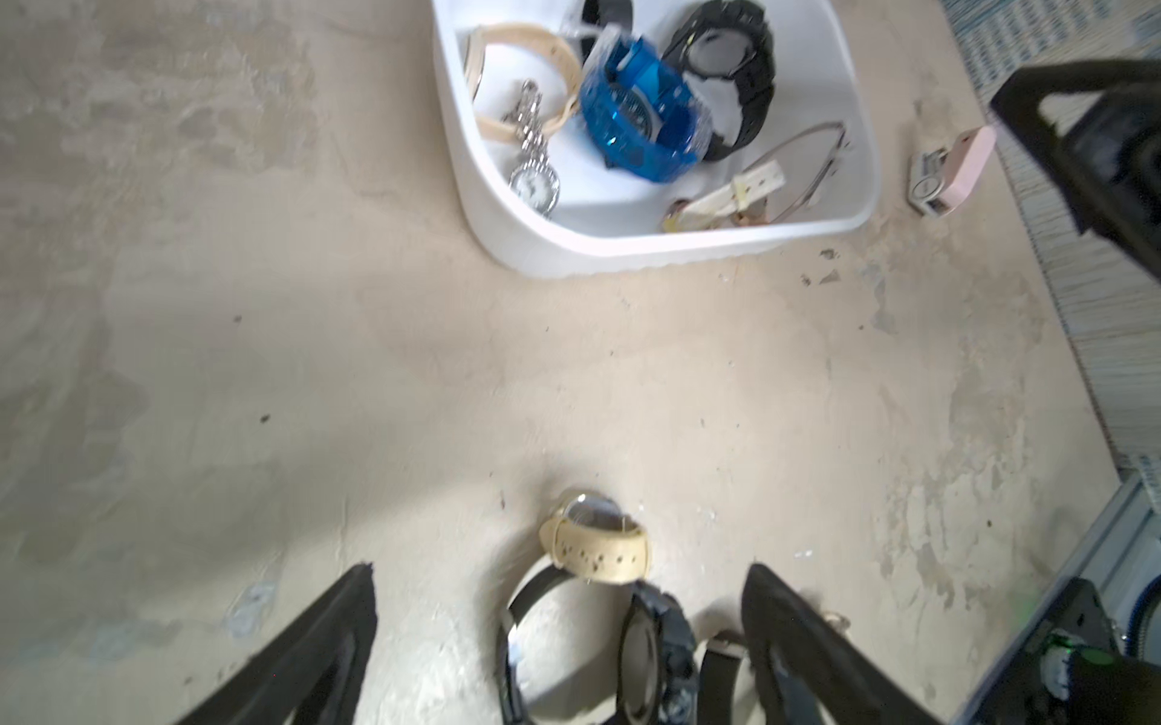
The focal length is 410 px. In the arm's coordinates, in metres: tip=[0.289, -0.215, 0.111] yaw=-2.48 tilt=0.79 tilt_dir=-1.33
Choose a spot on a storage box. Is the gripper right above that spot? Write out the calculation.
Storage box: at (629, 251)
Spot straight below the gripper: (481, 523)
Offset right in the image ≈ 0.038 m
Offset up in the image ≈ 0.097 m
Image right, in the arm's axes = (cos(yaw), sin(yaw)) = (cos(-2.48), sin(-2.48)) = (-0.789, -0.614)
Image up, in the arm's axes = (-sin(yaw), cos(yaw)) = (0.614, -0.789)
Move = offset right × image right + offset up × image up = 0.038 × (-0.789, -0.614) + 0.097 × (0.614, -0.789) = (0.030, -0.100) m
Goal = tip + move = (0.289, -0.215) + (0.030, -0.100) = (0.319, -0.315) m
Length of the move = √(0.030² + (-0.100)²) = 0.104 m
Lined up (within 0.02 m)? 0.104 ≥ 0.02, so no
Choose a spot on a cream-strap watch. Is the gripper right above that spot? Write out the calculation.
Cream-strap watch: at (597, 542)
Spot straight below the gripper: (481, 523)
Offset right in the image ≈ 0.033 m
Offset up in the image ≈ -0.002 m
Image right, in the arm's axes = (cos(yaw), sin(yaw)) = (cos(-2.48), sin(-2.48)) = (-0.789, -0.614)
Image up, in the arm's axes = (-sin(yaw), cos(yaw)) = (0.614, -0.789)
Move = offset right × image right + offset up × image up = 0.033 × (-0.789, -0.614) + (-0.002) × (0.614, -0.789) = (-0.027, -0.019) m
Goal = tip + move = (0.289, -0.215) + (-0.027, -0.019) = (0.262, -0.234) m
Length of the move = √((-0.027)² + (-0.019)²) = 0.033 m
Lined up (within 0.02 m)? 0.033 ≥ 0.02, so no
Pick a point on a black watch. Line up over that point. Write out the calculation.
Black watch: at (653, 653)
Spot straight below the gripper: (481, 523)
Offset right in the image ≈ 0.062 m
Offset up in the image ≈ -0.043 m
Image right, in the arm's axes = (cos(yaw), sin(yaw)) = (cos(-2.48), sin(-2.48)) = (-0.789, -0.614)
Image up, in the arm's axes = (-sin(yaw), cos(yaw)) = (0.614, -0.789)
Move = offset right × image right + offset up × image up = 0.062 × (-0.789, -0.614) + (-0.043) × (0.614, -0.789) = (-0.075, -0.004) m
Goal = tip + move = (0.289, -0.215) + (-0.075, -0.004) = (0.214, -0.219) m
Length of the move = √((-0.075)² + (-0.004)²) = 0.075 m
Lined up before moving (within 0.02 m)? 0.075 ≥ 0.02, so no
